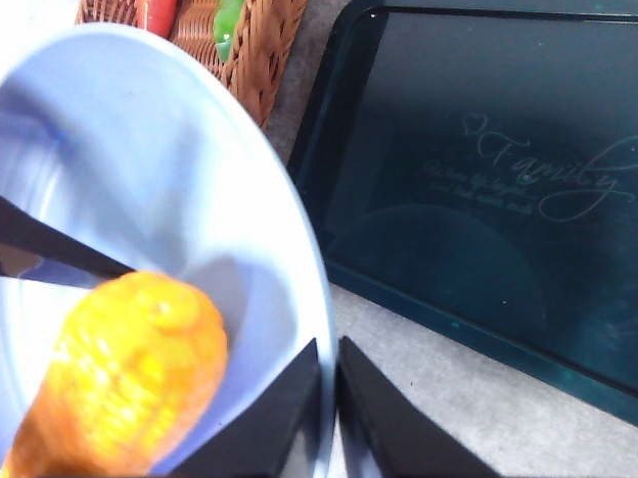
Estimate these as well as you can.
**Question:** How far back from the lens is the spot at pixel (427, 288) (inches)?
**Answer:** 8.9

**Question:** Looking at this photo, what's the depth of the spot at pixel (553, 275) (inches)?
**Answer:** 7.6

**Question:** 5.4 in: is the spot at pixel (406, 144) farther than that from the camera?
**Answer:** Yes

